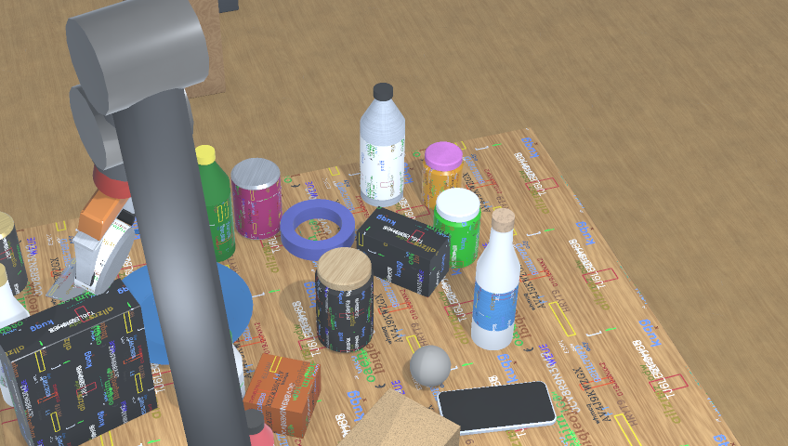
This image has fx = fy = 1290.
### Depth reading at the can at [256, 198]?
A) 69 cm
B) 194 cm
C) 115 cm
B

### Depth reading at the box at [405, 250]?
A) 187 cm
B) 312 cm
A

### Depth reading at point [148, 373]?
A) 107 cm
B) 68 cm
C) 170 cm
C

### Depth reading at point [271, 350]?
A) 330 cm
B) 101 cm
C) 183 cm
C

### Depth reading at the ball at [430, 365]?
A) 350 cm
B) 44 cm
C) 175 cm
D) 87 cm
C

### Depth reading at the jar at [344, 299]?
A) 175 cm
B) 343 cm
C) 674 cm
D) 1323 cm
A

